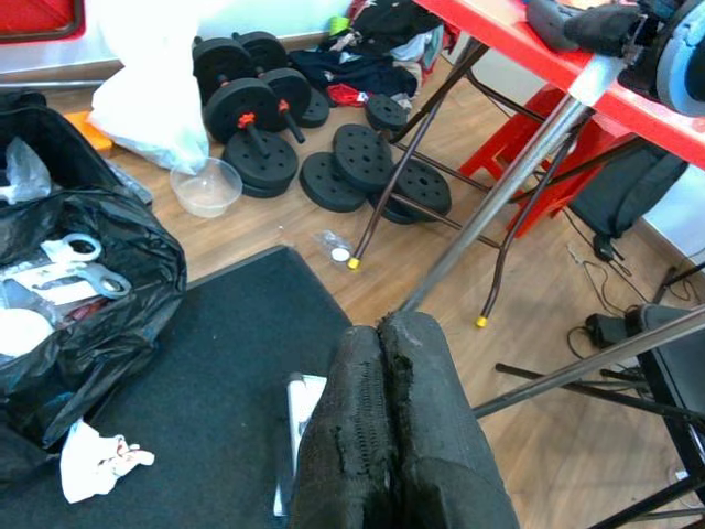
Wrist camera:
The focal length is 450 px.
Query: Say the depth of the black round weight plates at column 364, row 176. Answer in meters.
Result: about 1.231 m
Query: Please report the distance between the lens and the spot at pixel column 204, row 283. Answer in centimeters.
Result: about 92.2 cm
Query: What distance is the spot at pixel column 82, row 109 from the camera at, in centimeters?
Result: about 103.3 cm
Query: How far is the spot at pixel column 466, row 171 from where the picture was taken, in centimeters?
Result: about 153.8 cm
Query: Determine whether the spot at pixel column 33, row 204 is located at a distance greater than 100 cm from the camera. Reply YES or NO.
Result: NO
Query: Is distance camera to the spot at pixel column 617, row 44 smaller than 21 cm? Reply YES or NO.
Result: NO
